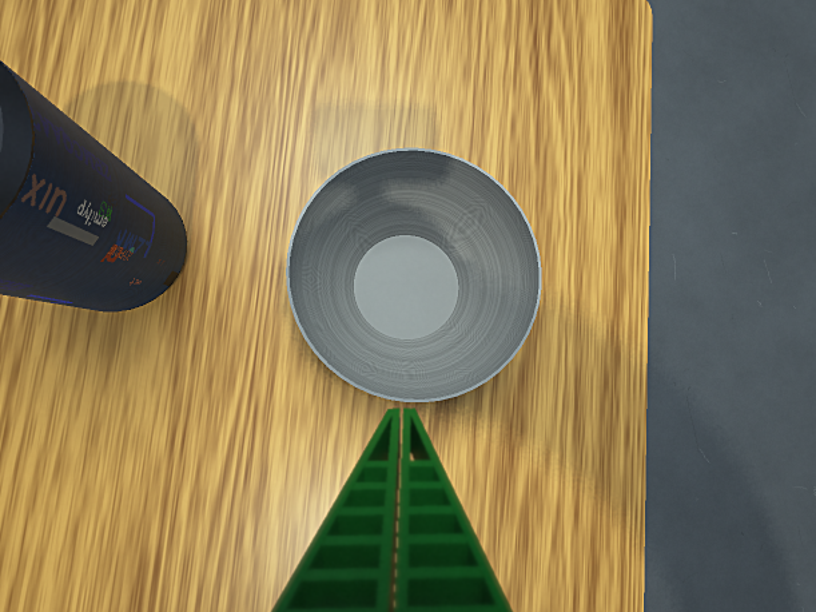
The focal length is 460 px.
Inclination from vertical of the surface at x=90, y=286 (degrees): 0
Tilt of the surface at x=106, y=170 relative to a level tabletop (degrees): 90
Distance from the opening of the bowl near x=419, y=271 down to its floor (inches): 2
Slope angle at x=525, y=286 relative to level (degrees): 71
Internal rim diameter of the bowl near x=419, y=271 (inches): 4
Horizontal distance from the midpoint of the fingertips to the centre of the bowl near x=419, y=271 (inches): 2
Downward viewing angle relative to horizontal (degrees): 81
